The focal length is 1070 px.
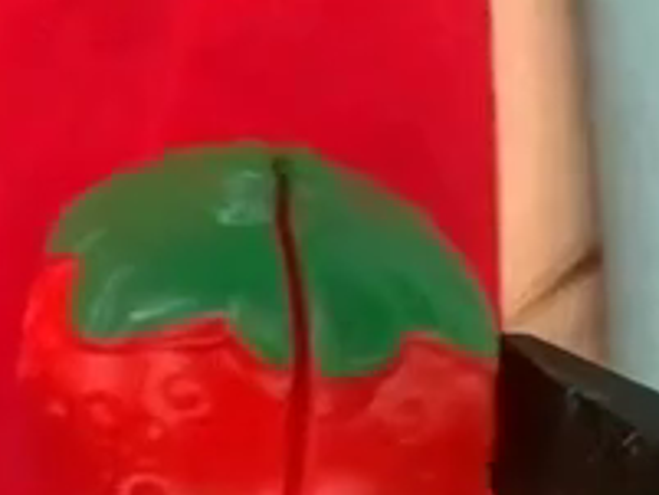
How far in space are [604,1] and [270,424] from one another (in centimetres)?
6.7

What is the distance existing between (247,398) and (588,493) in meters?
0.03

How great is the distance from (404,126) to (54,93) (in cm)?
3.9

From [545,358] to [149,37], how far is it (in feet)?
0.17

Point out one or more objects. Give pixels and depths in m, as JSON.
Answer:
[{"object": "red toy strawberry", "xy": [263, 385], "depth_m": 0.086}]

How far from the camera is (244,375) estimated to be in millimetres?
86

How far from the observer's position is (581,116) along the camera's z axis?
0.13 metres

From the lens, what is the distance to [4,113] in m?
0.12

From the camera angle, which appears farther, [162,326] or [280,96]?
[280,96]

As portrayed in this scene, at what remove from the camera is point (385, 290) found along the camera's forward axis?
9.2 centimetres

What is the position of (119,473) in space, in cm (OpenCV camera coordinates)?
(-1.7, 1.9, 8.7)

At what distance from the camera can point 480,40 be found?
0.12m

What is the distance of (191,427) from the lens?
0.09m

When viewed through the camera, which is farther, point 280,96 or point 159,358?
point 280,96

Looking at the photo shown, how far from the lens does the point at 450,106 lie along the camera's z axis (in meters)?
0.12

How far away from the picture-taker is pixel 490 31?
123 millimetres

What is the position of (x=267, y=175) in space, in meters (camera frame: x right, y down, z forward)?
(-0.006, -0.006, 0.096)
